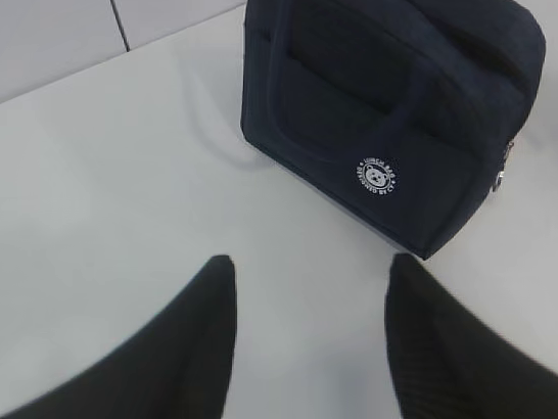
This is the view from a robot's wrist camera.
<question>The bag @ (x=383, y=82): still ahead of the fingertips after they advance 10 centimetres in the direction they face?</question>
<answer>Yep</answer>
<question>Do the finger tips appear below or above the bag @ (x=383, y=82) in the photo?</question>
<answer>Below</answer>
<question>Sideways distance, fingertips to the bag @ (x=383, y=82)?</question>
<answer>Right: 5.1 centimetres</answer>
